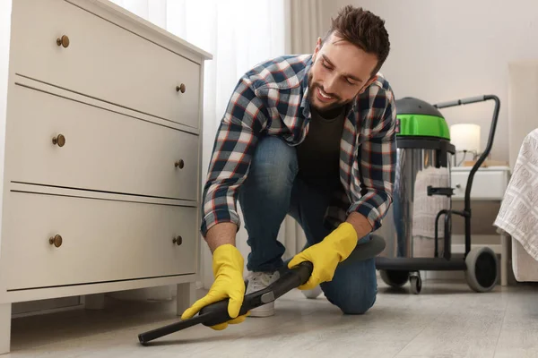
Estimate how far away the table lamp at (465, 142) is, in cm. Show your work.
Edges: (460, 123), (460, 165)
Real span ≈ 21.5 cm
Span in pixels = 165 - 123 = 42 px
Focal length ≈ 640 px
Depth = focal length · real span / span in pixels = 640 · 21.5 / 42 = 327.6 cm
